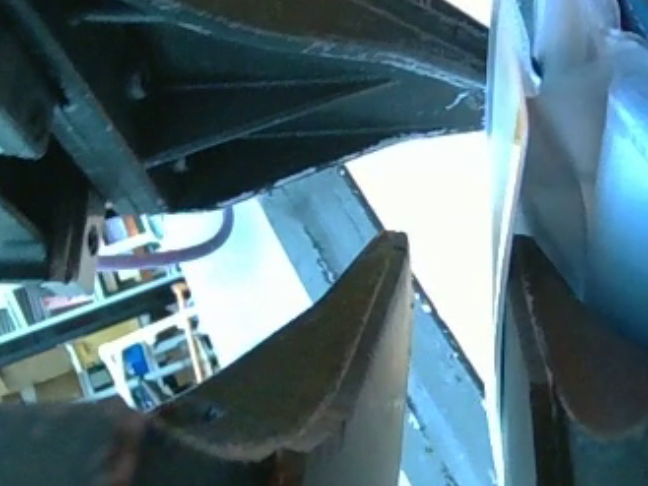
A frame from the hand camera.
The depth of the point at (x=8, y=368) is 161.4 in.
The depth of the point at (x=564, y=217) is 5.0 in.
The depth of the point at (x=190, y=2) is 4.6 in.
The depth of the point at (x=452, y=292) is 10.8 in.
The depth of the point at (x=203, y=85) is 6.2 in.
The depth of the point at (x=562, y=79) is 5.2 in.
